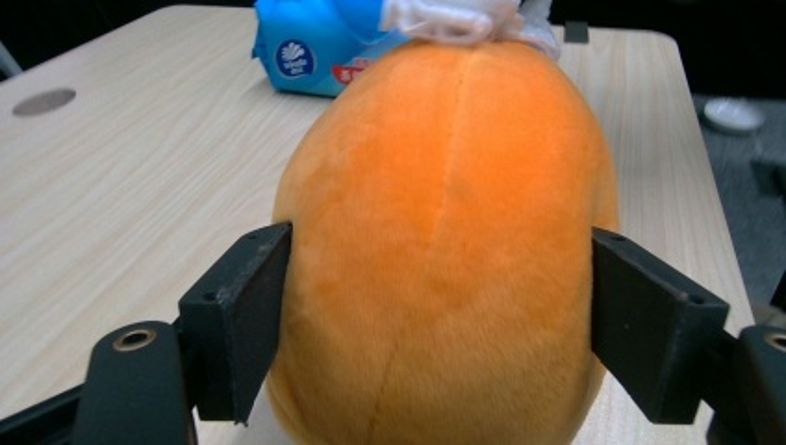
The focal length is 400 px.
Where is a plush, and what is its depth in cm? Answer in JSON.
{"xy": [445, 195], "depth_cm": 7.3}
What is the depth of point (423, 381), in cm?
6.8
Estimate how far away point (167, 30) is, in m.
0.464
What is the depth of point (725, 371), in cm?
6.1
